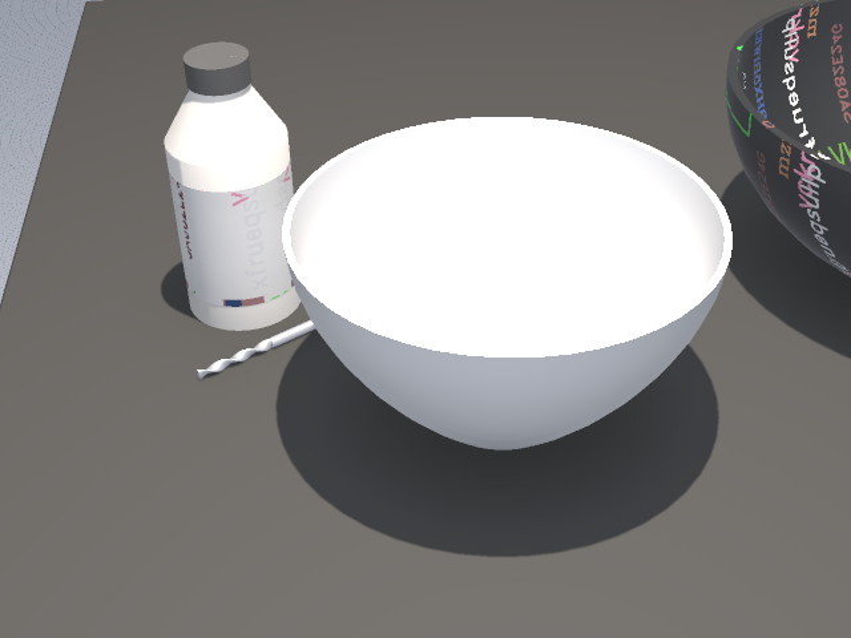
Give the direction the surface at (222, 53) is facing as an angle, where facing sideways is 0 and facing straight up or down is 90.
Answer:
90°
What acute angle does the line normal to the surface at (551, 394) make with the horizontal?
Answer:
18°
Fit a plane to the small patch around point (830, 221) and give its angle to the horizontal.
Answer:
70°
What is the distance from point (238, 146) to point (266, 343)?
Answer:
0.100 m
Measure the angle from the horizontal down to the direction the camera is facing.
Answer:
37°
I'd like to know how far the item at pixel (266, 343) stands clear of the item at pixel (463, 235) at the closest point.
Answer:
0.049 m
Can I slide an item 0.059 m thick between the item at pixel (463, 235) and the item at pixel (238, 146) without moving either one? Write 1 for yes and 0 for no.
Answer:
0
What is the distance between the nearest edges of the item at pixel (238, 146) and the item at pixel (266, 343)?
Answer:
0.013 m
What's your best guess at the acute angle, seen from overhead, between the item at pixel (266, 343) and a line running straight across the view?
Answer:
37°
